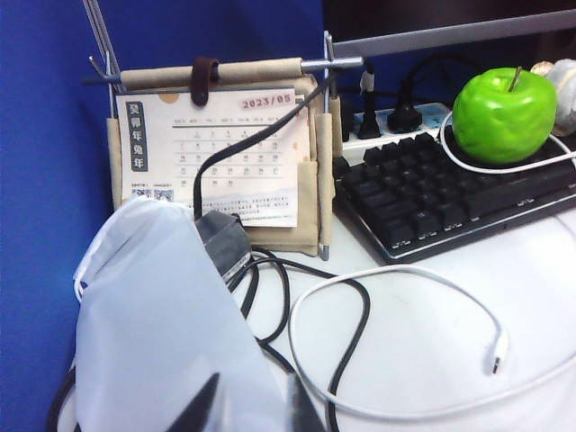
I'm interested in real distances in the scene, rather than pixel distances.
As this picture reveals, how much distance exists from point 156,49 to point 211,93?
0.684ft

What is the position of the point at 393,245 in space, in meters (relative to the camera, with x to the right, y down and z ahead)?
(0.078, 0.022, 0.325)

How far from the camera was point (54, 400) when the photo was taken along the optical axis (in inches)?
10.24

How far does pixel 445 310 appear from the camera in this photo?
0.956ft

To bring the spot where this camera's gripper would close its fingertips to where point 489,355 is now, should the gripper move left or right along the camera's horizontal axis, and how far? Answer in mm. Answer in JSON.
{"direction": "right", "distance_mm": 131}

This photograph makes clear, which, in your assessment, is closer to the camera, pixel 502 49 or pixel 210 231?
pixel 210 231

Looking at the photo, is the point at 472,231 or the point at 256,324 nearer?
the point at 256,324

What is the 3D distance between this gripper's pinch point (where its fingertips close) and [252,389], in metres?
0.102

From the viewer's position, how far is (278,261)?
0.343 meters

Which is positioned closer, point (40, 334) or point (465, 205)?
point (40, 334)

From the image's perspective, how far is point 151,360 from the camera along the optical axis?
217mm

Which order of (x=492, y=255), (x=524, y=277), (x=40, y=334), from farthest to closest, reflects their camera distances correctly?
(x=492, y=255), (x=524, y=277), (x=40, y=334)

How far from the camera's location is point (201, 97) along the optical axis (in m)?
0.337

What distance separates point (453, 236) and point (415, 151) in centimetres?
11.2

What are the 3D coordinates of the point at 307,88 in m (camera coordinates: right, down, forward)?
(0.009, -0.102, 0.325)

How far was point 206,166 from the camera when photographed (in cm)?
30.7

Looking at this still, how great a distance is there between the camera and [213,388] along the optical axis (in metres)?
0.090

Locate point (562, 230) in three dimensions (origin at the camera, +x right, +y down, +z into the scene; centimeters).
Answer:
(22.7, 1.2, 34.9)

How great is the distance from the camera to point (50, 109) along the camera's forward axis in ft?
1.066

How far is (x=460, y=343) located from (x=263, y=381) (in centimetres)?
14.6

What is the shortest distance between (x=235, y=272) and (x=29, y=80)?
0.682 ft

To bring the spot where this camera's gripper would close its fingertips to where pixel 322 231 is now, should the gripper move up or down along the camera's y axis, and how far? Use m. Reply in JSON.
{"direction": "up", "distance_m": 0.026}

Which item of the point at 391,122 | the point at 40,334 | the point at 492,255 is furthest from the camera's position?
the point at 391,122

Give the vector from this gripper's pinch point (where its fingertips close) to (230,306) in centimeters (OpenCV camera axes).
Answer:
(-2.7, 1.2, 13.2)

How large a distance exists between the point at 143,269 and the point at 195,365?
102mm

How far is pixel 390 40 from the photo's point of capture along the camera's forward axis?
14.66 inches

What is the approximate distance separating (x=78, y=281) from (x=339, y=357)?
20.6 cm
